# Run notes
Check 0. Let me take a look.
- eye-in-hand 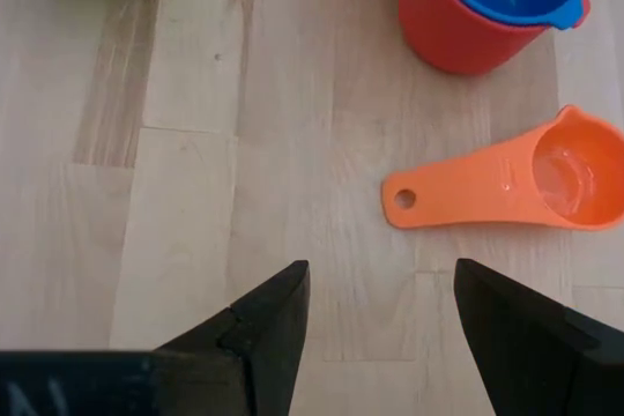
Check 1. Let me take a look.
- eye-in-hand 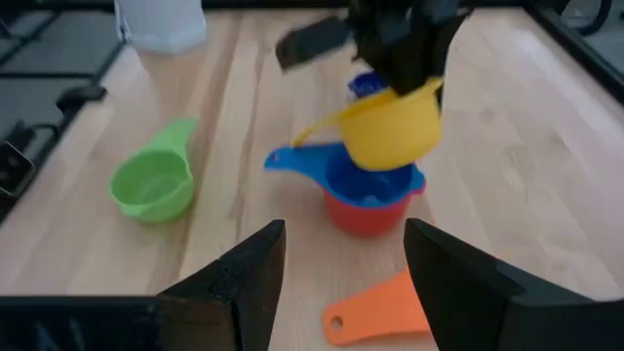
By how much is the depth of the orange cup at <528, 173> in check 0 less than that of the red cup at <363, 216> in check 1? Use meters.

0.082 metres

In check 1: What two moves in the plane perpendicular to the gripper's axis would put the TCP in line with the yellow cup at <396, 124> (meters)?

right by 0.046 metres, up by 0.013 metres

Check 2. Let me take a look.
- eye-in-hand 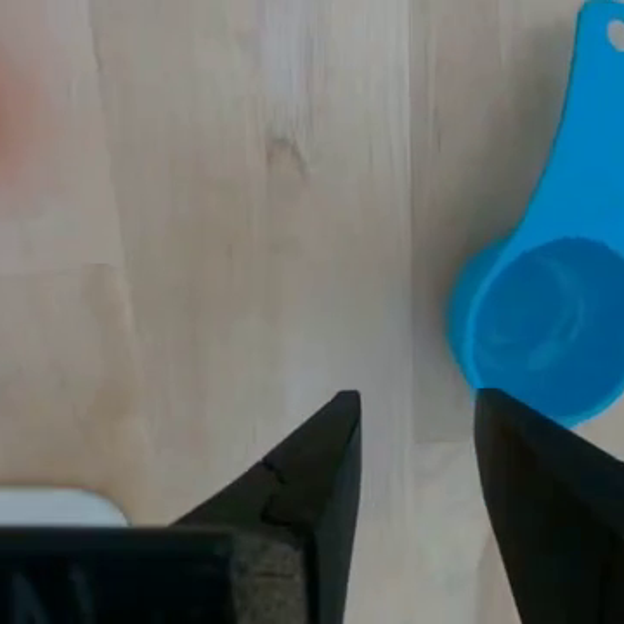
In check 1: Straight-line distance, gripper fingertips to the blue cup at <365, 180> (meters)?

0.182 metres

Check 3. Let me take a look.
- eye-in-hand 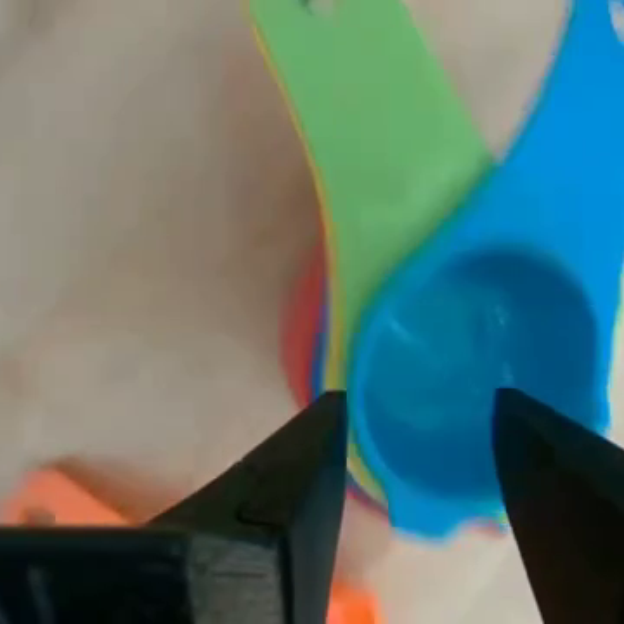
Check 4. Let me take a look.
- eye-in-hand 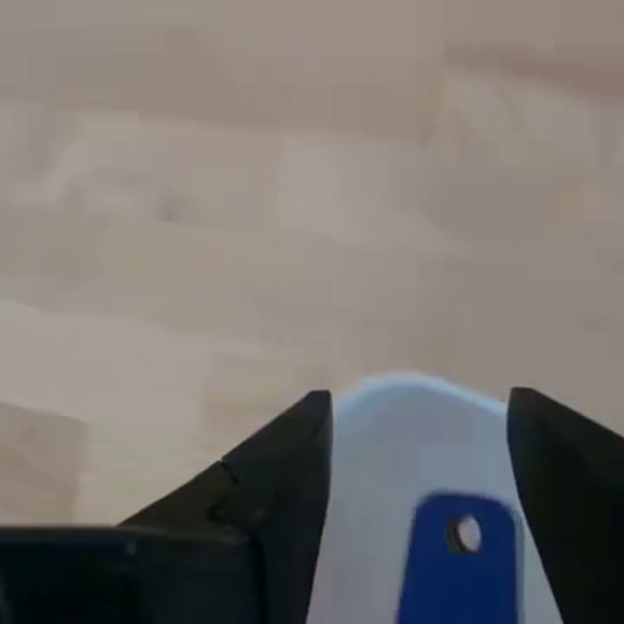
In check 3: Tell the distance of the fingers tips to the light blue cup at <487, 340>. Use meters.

0.036 metres

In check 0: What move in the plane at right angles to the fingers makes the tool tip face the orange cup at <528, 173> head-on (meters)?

right by 0.079 metres, up by 0.008 metres

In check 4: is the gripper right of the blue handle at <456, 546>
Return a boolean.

false

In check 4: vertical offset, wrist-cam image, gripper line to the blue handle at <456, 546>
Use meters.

down by 0.099 metres

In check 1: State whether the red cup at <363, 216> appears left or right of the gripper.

right

